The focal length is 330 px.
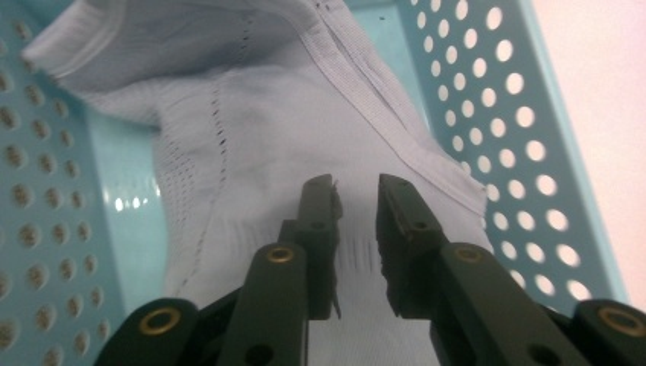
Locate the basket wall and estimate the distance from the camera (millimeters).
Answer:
(524,128), 139 millimeters

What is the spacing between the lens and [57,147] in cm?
14.5

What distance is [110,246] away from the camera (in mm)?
167

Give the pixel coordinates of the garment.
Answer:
(252, 128)

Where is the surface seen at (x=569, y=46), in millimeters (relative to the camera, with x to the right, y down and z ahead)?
(176, -98, 235)

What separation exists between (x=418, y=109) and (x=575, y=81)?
0.413ft

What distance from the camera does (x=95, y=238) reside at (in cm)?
15.5

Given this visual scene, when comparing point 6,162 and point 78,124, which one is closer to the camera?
point 6,162

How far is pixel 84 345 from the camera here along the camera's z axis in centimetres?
13.1

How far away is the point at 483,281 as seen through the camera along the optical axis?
6.3cm

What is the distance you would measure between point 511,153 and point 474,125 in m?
0.025

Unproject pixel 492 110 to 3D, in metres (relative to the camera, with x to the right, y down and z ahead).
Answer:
(0.079, -0.034, 0.153)

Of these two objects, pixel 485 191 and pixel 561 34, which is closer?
pixel 485 191

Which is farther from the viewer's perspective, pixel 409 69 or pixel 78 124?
pixel 409 69

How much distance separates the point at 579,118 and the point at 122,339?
0.935 feet

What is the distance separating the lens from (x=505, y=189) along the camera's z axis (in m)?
0.157

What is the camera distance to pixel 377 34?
20.7cm

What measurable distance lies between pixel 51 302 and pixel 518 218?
195 mm

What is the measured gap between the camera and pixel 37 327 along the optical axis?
0.112m
